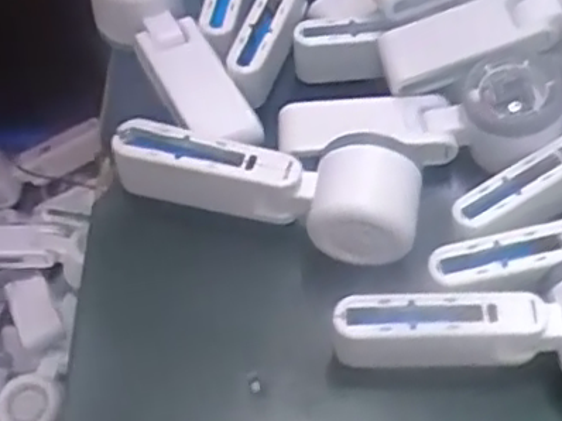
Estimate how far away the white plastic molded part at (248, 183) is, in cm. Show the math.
Edges: (117, 173), (417, 208)
Real size: about 16.4 cm
Size in the image = sqrt((417 - 117)^2 + (208 - 173)^2) = 302 px
Focal length: about 820 px
Distance = focal length * real size / size in the image = 820 * 16.4 / 302 = 44.5 cm
